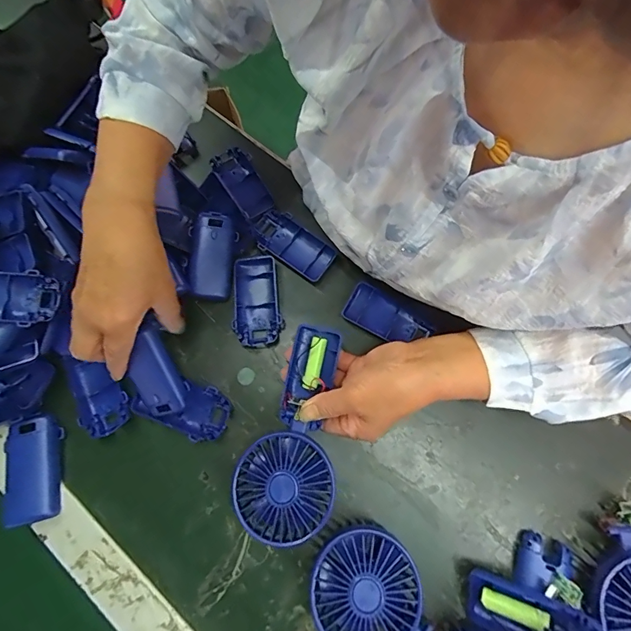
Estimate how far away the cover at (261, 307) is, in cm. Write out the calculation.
Opposite edges: (248, 257), (261, 348)
Real size ≈ 9.9 cm
Size in the image = √((261 - 248)² + (348 - 257)²) = 92 px
Focal length ≈ 410 px
Distance = focal length · real size / size in the image = 410 · 9.9 / 92 = 44.1 cm
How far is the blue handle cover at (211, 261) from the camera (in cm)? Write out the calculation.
Opposite edges: (216, 212), (207, 300)
Real size ≈ 9.6 cm
Size in the image = √((216 - 207)² + (300 - 212)²) = 88 px
Distance = focal length · real size / size in the image = 410 · 9.6 / 88 = 44.7 cm
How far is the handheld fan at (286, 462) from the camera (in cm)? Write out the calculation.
Opposite edges: (300, 326), (291, 547)
Real size ≈ 20.2 cm
Size in the image = √((300 - 291)² + (547 - 326)²) = 221 px
Distance = focal length · real size / size in the image = 410 · 20.2 / 221 = 37.5 cm
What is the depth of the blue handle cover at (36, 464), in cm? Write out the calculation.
Opposite edges: (35, 416), (31, 524)
Real size ≈ 10.1 cm
Size in the image = √((35 - 31)² + (524 - 416)²) = 108 px
Distance = focal length · real size / size in the image = 410 · 10.1 / 108 = 38.3 cm
